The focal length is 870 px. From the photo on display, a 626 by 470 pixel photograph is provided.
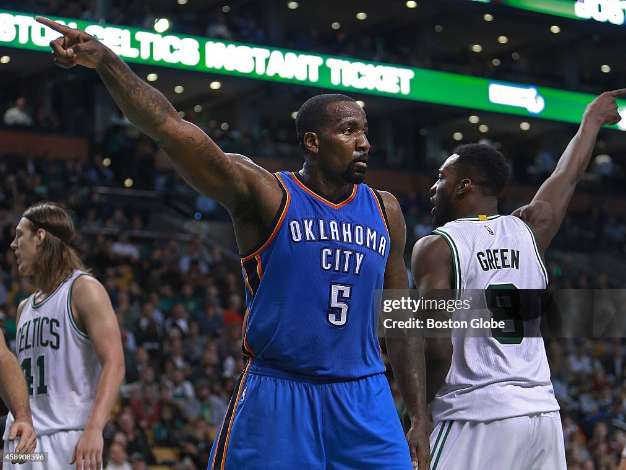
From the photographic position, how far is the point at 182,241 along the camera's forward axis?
16592mm

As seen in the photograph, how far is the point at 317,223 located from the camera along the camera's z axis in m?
3.48

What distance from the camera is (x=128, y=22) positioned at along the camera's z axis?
63.0 feet

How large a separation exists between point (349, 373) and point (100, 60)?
1.50m

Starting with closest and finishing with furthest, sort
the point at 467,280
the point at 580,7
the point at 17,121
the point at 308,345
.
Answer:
the point at 308,345, the point at 467,280, the point at 17,121, the point at 580,7

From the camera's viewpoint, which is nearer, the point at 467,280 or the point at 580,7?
the point at 467,280

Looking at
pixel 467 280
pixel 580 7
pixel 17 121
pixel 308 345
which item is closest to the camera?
pixel 308 345

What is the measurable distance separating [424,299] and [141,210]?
46.4 ft

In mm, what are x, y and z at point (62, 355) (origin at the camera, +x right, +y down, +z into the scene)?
(-1258, 607, 4370)

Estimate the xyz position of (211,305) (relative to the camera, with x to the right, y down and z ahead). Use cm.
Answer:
(-154, 107, 1324)

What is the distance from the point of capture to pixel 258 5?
79.2 ft

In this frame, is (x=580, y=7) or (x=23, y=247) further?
(x=580, y=7)

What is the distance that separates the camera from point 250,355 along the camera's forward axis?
11.5 feet

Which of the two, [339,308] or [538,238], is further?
[538,238]

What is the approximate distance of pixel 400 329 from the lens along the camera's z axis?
12.6 feet

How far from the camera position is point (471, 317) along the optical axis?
3.94 metres

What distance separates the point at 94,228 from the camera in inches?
588

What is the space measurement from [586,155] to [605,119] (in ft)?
1.23

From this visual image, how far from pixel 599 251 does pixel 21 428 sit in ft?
68.8

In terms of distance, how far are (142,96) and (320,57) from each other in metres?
18.3

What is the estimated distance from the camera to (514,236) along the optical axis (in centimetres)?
413

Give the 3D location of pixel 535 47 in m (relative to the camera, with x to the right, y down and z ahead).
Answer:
(7.28, -6.09, 28.36)

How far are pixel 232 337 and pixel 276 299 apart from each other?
9258 mm
